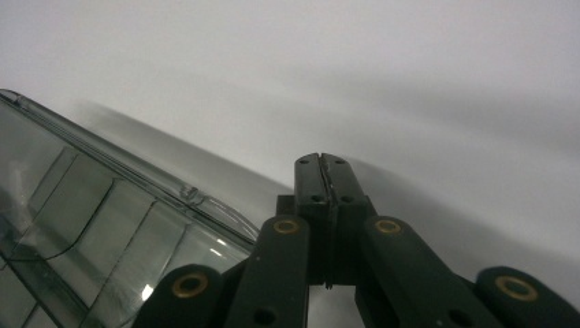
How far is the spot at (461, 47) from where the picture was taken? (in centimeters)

12.3

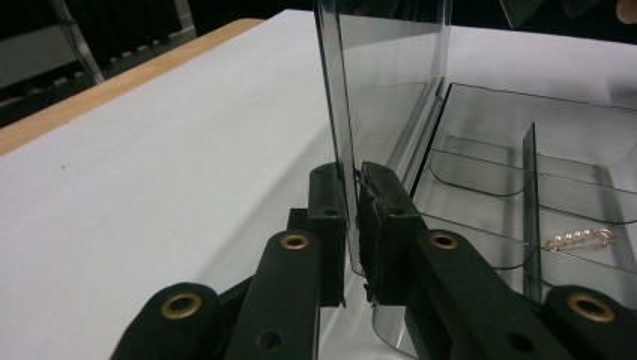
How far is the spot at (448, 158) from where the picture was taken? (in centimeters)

20.8

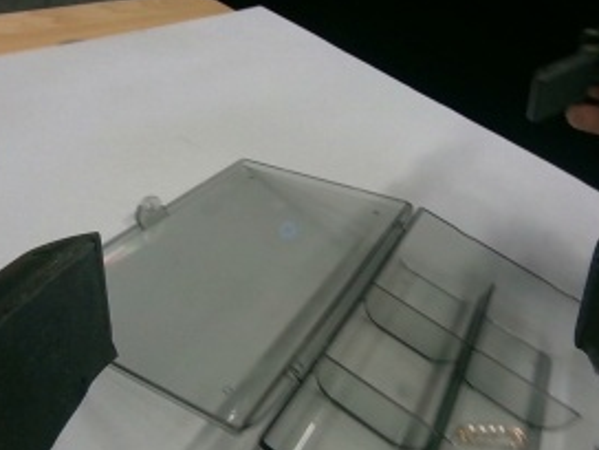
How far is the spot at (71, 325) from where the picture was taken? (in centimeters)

7.4

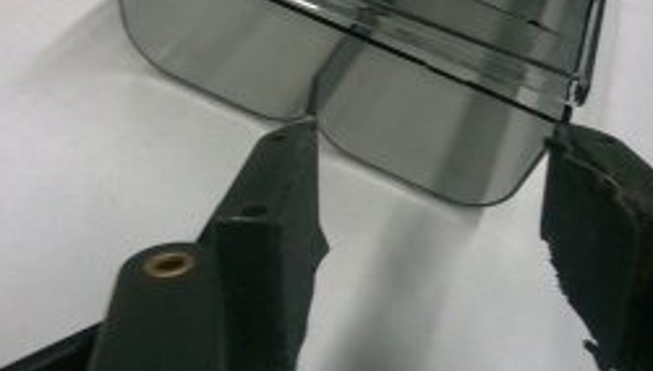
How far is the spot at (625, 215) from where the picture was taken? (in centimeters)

7.3

